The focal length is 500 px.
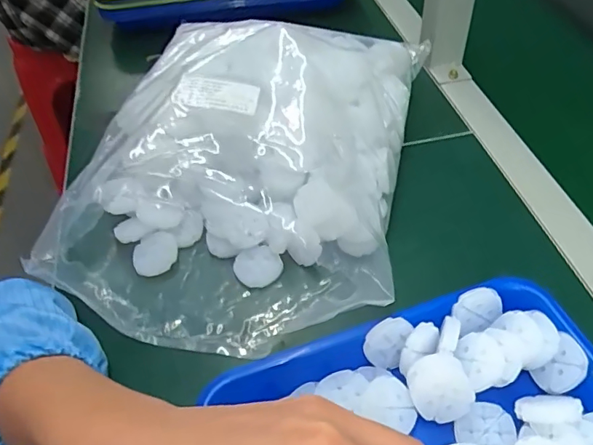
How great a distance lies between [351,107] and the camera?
42.2 cm

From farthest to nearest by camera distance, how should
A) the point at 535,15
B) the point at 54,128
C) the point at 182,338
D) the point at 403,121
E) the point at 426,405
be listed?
the point at 54,128 > the point at 535,15 > the point at 403,121 > the point at 182,338 > the point at 426,405

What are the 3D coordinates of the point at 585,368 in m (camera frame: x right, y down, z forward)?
(0.173, 0.087, 0.287)

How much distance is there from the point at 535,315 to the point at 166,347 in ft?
0.832

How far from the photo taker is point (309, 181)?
39.8cm

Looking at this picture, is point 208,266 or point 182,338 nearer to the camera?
point 182,338

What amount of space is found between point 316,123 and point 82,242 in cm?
20.8

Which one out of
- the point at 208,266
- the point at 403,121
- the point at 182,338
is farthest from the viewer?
the point at 403,121

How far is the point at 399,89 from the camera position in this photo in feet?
1.542

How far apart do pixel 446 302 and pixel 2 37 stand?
1.312 metres

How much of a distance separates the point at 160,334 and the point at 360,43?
33.4cm

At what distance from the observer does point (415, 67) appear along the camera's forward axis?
526mm

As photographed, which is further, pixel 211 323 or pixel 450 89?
pixel 450 89

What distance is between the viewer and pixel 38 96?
134.4 centimetres

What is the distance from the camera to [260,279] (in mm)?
389

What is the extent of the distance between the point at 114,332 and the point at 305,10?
547 mm

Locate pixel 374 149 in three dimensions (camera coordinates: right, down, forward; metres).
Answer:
(0.065, -0.061, 0.416)

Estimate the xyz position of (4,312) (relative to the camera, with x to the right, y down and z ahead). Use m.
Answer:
(-0.177, 0.055, 0.312)

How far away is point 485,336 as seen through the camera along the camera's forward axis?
310 mm

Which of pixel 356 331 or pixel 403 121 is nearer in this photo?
pixel 356 331

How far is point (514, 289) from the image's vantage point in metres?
0.327

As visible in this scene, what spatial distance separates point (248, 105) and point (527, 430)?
0.283 metres

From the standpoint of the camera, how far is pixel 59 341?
1.007 feet
